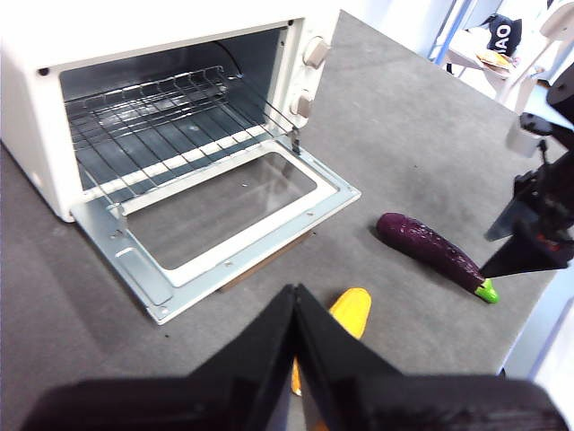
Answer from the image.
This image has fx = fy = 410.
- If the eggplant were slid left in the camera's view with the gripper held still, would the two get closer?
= yes
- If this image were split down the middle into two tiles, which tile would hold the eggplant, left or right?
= right
